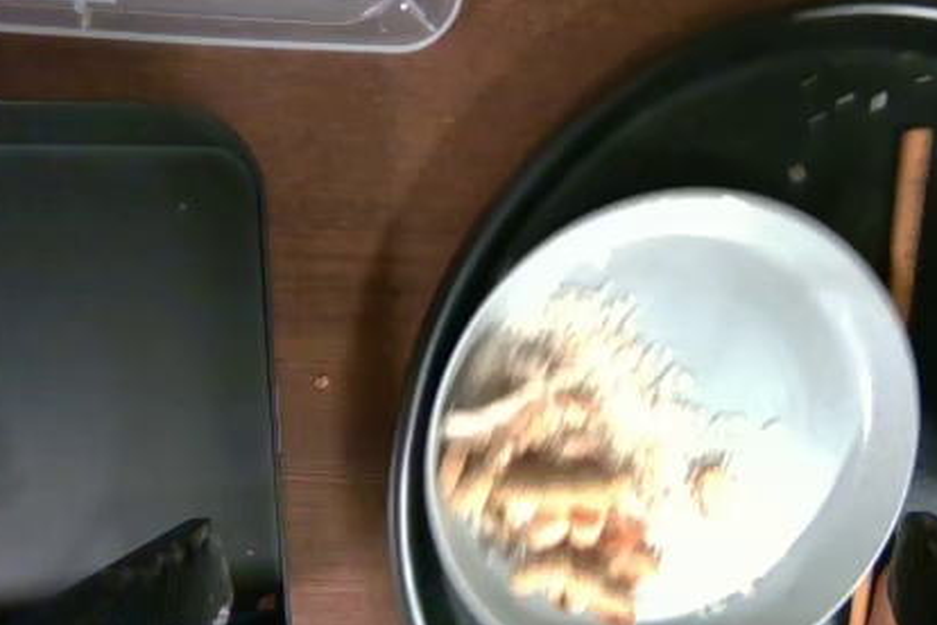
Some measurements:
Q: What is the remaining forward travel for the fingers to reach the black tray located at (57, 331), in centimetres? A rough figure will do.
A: 14 centimetres
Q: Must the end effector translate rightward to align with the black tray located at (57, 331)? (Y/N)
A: N
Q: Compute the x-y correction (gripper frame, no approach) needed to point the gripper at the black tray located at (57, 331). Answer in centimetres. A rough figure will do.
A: left 17 centimetres, down 4 centimetres
